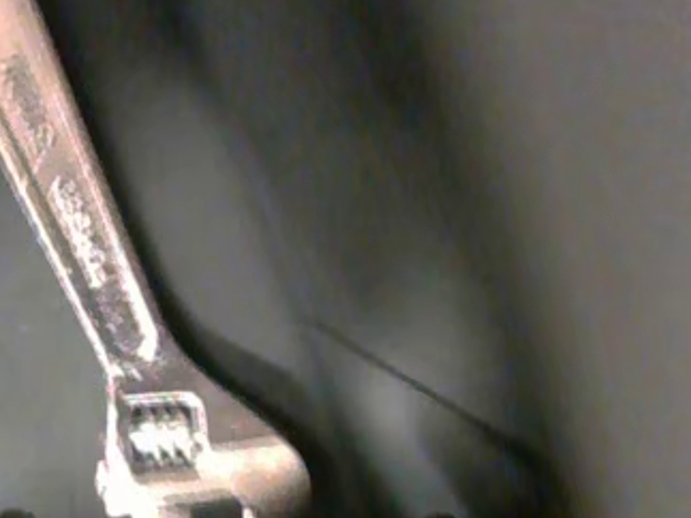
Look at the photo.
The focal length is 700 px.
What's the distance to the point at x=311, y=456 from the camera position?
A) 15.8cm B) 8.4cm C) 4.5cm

A) 15.8cm

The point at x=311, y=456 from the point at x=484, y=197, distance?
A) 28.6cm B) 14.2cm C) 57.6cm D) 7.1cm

D) 7.1cm

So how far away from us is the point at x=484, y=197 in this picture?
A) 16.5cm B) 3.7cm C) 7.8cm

A) 16.5cm

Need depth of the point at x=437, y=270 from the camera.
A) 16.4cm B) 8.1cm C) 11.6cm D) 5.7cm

A) 16.4cm

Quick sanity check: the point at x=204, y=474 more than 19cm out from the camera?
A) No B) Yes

A) No

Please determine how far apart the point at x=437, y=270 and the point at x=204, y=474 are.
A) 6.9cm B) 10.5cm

A) 6.9cm

